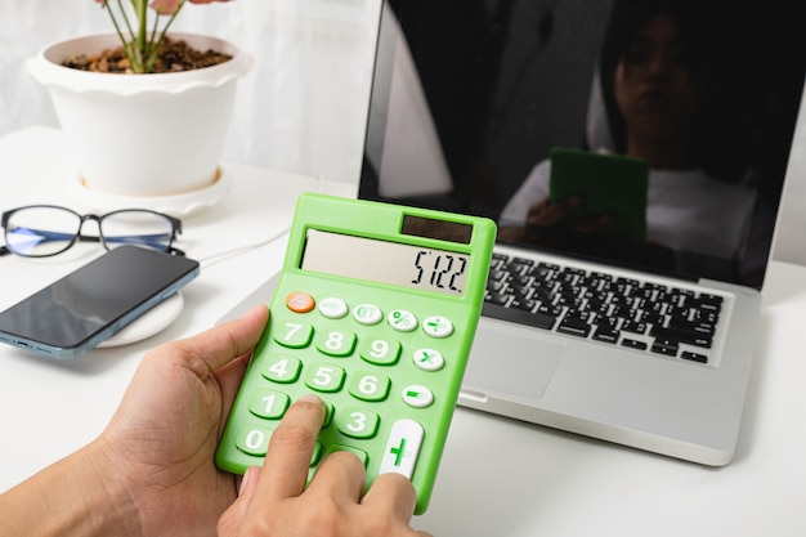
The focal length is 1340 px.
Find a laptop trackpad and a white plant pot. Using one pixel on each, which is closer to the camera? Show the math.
Laptop trackpad: pixel (510, 362), depth ≈ 91.3 cm
White plant pot: pixel (142, 119), depth ≈ 105.9 cm
Comparison: 91.3 < 105.9
Closer to the camera: laptop trackpad
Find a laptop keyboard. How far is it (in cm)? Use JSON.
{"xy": [604, 307], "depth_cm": 98.1}
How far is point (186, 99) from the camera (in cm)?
106.4
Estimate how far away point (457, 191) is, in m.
1.08
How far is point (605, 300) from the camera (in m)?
0.99
